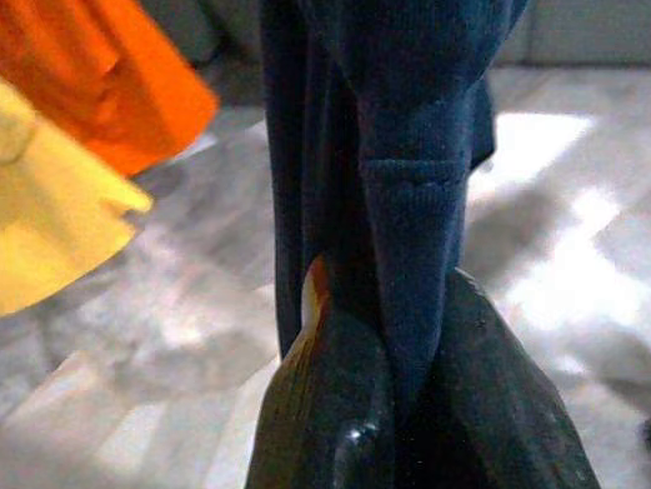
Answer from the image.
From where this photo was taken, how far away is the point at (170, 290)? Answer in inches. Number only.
40.5

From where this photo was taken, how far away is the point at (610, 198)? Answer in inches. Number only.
35.6

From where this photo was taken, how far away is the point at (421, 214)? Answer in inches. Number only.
2.4

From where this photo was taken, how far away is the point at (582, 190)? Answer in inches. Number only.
36.3

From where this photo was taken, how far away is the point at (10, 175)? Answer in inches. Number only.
31.1

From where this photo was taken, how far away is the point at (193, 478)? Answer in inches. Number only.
32.7

